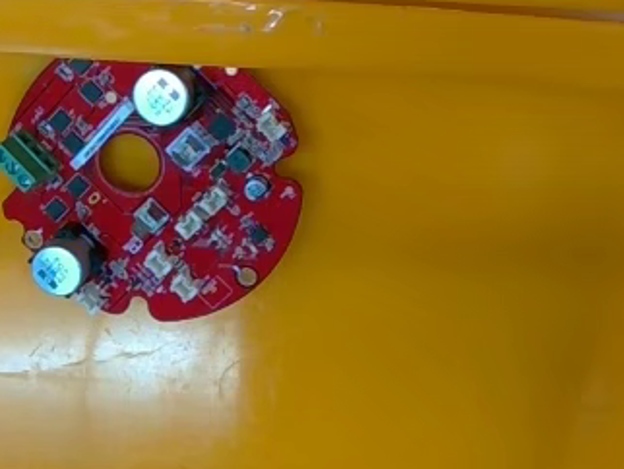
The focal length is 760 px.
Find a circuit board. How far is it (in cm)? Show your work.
Location: (216, 214)
Edges: (14, 183), (301, 200)
Size in the image = sqrt((301 - 14)^2 + (200 - 183)^2) = 288 px
Actual size ≈ 8.5 cm
Distance = focal length * actual size / size in the image = 760 * 8.5 / 288 = 22.4 cm
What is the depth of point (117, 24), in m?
0.16
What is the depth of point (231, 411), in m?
0.28
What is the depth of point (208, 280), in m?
0.24
